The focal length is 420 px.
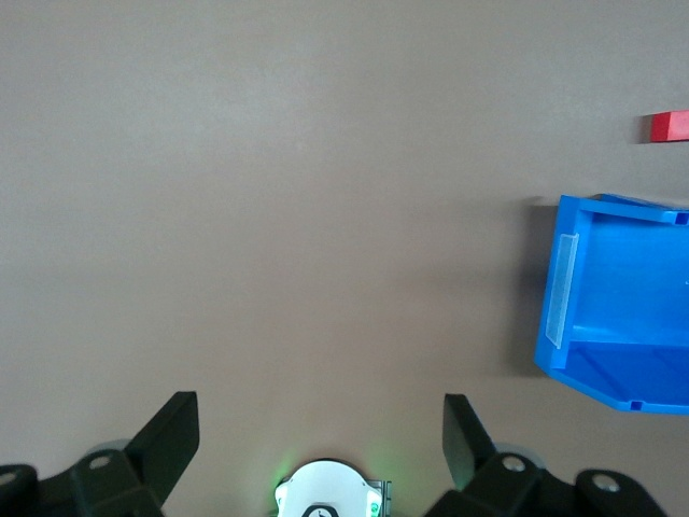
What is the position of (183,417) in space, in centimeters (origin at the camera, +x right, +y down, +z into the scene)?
(-5.5, 5.2, 13.9)

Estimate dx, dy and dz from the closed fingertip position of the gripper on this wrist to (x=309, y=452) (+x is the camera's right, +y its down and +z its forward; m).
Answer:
(-0.058, 0.275, 0.574)

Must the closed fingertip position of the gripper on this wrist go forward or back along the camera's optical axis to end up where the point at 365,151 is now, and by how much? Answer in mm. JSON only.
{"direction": "forward", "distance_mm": 438}

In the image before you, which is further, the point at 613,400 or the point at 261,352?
the point at 261,352

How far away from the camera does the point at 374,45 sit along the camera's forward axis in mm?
566

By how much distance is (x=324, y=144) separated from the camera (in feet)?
1.98

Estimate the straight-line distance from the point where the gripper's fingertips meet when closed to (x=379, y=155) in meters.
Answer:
0.49

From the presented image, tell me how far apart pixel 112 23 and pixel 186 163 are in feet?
0.69

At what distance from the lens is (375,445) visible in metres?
0.73

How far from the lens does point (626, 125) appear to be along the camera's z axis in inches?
22.51

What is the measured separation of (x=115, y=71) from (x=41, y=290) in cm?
37.5

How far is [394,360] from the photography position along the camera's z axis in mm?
681

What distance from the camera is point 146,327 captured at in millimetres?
692

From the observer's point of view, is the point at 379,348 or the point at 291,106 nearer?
the point at 291,106

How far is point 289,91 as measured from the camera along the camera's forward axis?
0.59 metres

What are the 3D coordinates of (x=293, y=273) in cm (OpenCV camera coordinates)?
(-8.5, 1.6, 65.2)

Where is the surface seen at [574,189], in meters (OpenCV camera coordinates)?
(0.324, -0.106, 0.593)

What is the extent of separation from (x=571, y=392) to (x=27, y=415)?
950mm

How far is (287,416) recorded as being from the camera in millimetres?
721

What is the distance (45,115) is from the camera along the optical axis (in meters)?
0.61

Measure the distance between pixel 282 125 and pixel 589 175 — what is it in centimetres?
44.4

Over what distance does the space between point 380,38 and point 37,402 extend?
2.762 feet

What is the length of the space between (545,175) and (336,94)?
31.9 centimetres

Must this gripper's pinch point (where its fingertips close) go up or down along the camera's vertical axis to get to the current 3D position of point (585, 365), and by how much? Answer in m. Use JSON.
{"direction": "down", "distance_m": 0.084}

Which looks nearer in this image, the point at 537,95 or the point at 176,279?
the point at 537,95
